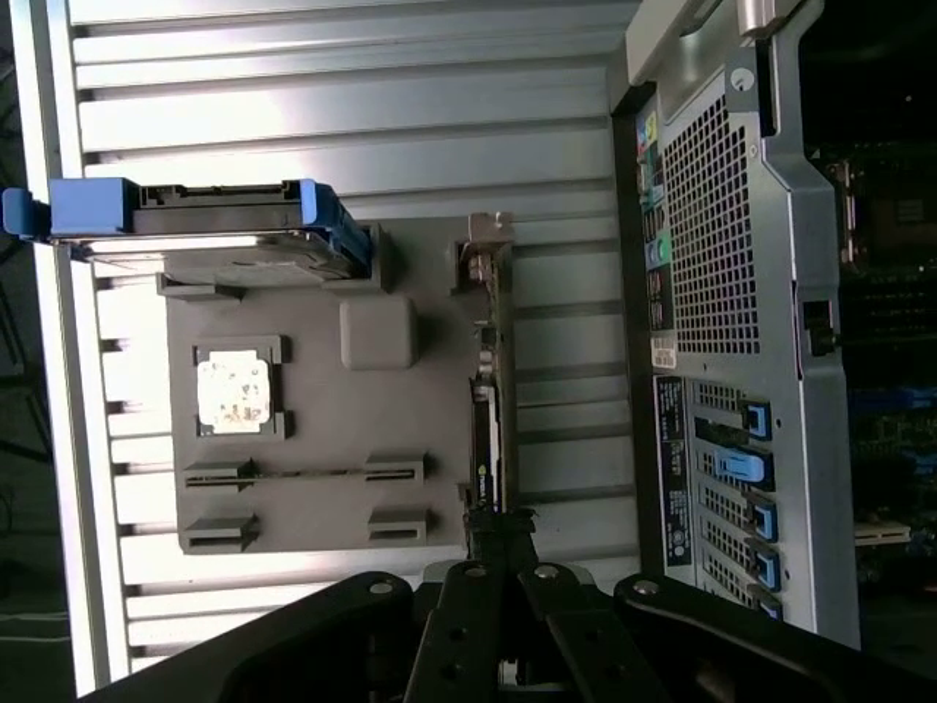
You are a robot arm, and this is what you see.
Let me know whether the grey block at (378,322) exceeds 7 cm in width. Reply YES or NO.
NO

